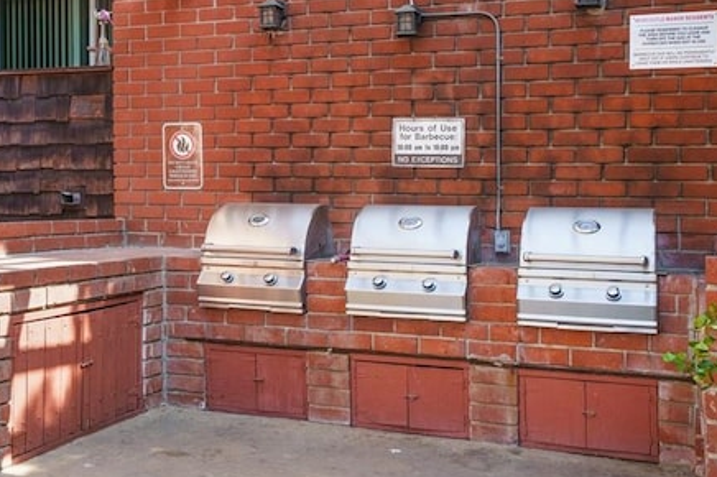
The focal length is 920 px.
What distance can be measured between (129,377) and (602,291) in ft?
8.33

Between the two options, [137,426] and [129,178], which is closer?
[137,426]

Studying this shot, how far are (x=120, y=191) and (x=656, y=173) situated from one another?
10.6 ft

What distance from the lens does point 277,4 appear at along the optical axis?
5.27m

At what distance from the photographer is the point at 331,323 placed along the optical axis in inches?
195

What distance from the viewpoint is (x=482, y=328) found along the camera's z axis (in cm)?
468

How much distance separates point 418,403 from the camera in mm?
4855

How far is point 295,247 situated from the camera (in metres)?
4.91

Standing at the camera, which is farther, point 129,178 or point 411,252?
point 129,178

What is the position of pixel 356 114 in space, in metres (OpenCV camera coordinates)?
(-0.01, -0.71, 5.28)

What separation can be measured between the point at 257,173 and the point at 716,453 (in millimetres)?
3271

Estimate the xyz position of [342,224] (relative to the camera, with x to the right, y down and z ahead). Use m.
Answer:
(-0.09, -0.08, 5.33)

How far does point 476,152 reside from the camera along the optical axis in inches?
199

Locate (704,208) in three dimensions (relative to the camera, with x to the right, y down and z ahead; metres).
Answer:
(1.72, -0.15, 4.70)

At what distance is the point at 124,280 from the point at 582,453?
98.5 inches

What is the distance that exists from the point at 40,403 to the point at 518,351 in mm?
2334

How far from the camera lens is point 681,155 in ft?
15.5

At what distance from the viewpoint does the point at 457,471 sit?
4281 millimetres

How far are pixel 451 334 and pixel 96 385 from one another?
1.85m

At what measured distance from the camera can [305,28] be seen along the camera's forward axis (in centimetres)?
535

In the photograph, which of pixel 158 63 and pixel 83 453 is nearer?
pixel 83 453
